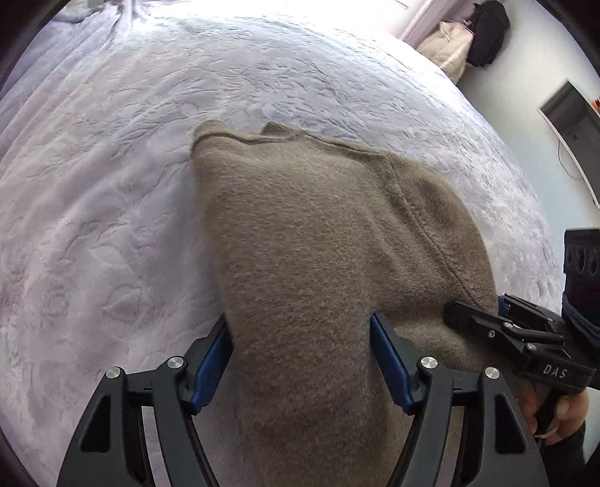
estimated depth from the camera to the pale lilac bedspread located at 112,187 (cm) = 14.3
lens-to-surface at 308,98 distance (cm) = 25.3
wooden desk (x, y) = Not in the image
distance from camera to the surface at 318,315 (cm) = 9.9
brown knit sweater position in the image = 319,244
